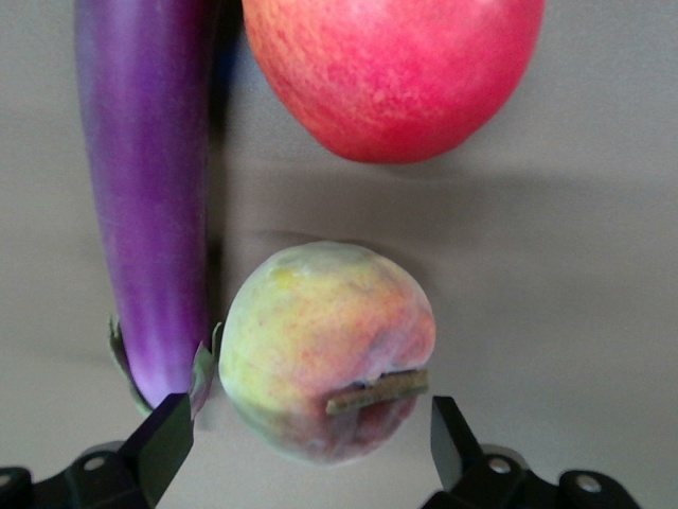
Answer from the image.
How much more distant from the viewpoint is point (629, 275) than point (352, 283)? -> 4.4 cm
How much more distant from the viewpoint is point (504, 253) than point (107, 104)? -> 4.1 cm
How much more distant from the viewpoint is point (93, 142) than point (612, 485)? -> 4.5 cm
